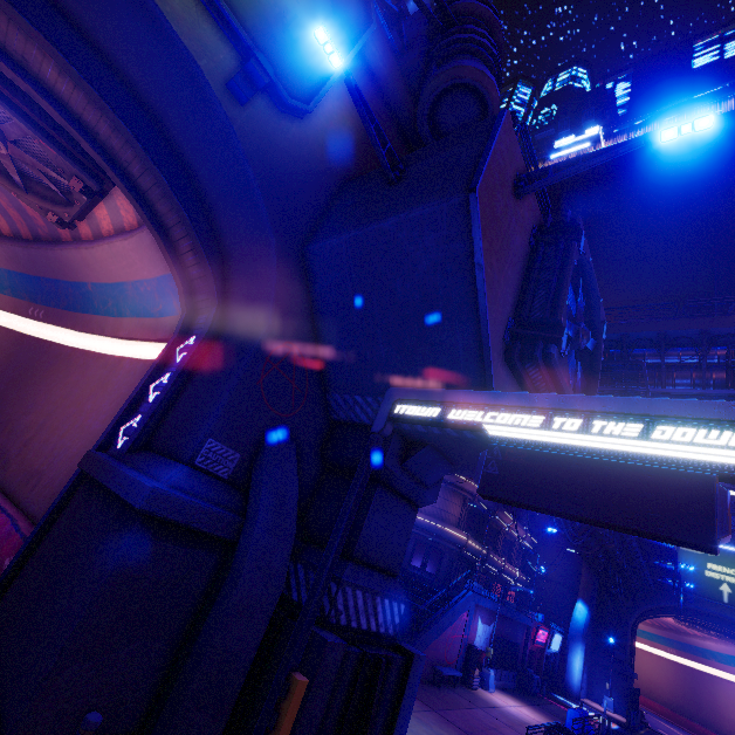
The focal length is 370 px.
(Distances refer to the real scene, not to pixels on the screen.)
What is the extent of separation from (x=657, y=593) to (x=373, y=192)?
5220 centimetres

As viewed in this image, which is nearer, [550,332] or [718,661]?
[550,332]

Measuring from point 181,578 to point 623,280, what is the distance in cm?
8881

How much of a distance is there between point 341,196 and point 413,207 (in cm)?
375

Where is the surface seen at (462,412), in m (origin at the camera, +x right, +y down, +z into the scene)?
(1.58, 0.75, 6.23)

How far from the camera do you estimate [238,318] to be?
10555 mm

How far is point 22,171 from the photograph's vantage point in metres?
13.6

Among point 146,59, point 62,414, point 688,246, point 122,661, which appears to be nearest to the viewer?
point 122,661

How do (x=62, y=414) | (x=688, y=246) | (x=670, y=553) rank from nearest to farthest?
(x=62, y=414), (x=670, y=553), (x=688, y=246)

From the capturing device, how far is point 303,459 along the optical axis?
10.2m

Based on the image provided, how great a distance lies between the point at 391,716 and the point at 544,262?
36.0ft

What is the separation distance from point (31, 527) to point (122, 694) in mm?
7784

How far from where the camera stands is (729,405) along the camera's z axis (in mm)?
4235

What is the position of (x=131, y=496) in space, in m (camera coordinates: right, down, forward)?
(-4.36, 2.39, 6.90)

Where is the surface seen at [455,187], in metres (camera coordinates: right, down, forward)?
(1.74, -3.55, 7.41)

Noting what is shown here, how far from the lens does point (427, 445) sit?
9.53 metres

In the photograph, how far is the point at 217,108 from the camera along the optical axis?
28.1 ft

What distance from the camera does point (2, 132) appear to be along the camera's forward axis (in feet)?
38.0

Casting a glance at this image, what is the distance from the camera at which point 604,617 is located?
4153 centimetres

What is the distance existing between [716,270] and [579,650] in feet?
185

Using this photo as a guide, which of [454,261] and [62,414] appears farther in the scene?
[62,414]

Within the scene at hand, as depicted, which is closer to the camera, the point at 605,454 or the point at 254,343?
the point at 605,454

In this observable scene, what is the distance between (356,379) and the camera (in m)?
9.94
